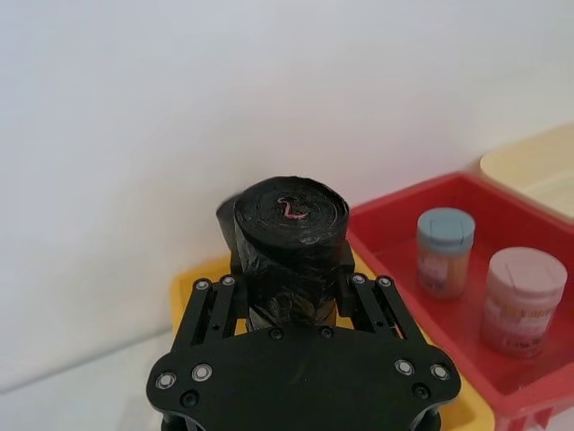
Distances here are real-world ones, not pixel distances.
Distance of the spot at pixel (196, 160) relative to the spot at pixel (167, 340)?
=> roughly 19.6 cm
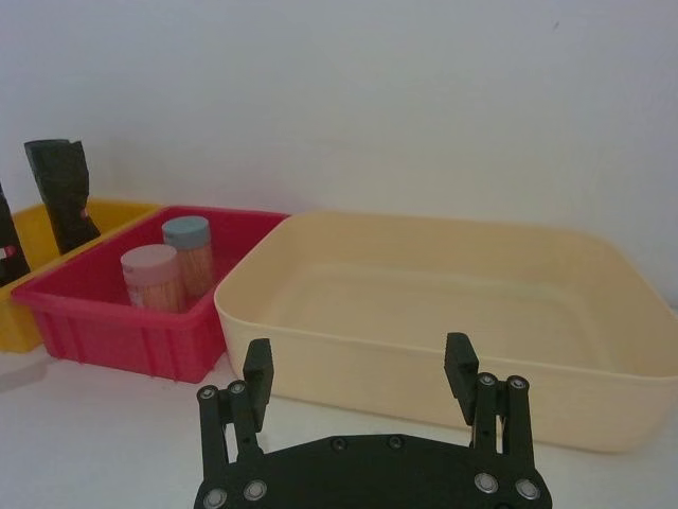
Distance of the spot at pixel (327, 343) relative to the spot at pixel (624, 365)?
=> roughly 25.8 cm
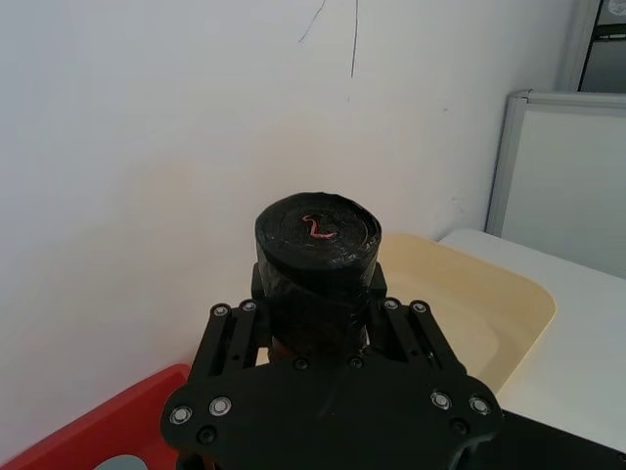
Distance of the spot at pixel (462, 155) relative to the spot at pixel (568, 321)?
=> roughly 32.8 cm
